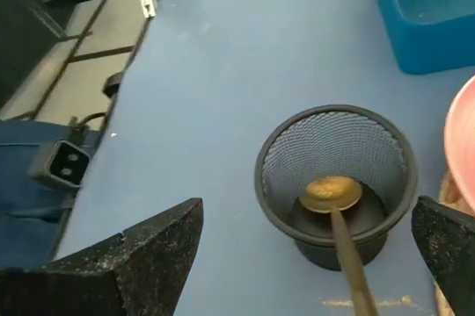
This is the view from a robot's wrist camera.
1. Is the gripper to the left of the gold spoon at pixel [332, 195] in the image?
Yes
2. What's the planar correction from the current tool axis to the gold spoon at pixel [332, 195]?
Move the gripper 1 inch to the right and 2 inches down.
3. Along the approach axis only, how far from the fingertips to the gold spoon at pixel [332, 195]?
Looks like 4 inches.
